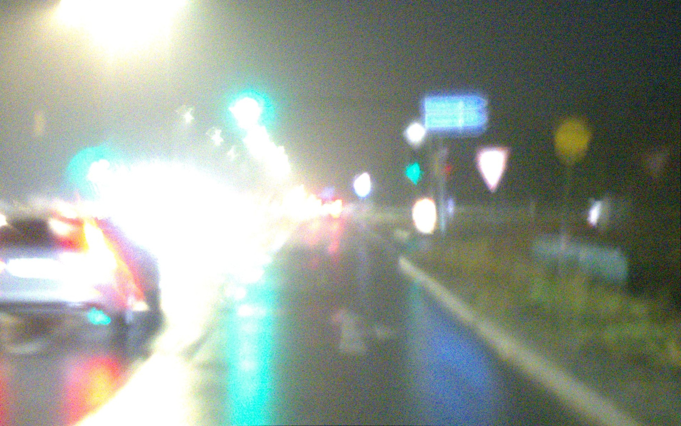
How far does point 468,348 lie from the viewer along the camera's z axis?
160 feet

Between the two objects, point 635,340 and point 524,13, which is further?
point 524,13

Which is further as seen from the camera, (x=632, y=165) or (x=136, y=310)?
(x=632, y=165)

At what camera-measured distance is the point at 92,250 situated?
41.9ft

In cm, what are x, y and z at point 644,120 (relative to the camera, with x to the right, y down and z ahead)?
(921, -263, 3654)

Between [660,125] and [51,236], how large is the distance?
108 ft

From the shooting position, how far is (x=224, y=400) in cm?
931

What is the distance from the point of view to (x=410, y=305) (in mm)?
48662

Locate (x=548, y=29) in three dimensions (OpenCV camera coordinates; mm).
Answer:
(8275, -7026, 47919)

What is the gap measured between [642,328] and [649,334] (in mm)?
298

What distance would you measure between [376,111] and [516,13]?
22.0ft

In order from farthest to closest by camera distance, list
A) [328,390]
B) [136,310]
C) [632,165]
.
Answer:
[632,165], [136,310], [328,390]

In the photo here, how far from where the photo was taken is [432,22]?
1906 inches

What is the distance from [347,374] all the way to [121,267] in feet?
11.5

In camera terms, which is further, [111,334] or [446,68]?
[446,68]

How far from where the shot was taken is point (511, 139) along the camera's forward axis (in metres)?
48.8

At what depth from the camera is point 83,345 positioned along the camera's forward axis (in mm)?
12167

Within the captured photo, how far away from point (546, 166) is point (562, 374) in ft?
128

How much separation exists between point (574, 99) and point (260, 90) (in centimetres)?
1269

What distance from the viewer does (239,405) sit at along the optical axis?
906cm

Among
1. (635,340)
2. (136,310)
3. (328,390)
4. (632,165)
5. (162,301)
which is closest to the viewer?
(328,390)

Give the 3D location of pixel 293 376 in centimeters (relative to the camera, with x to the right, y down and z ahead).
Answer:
(-39, 145, 1055)

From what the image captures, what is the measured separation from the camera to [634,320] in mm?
13701
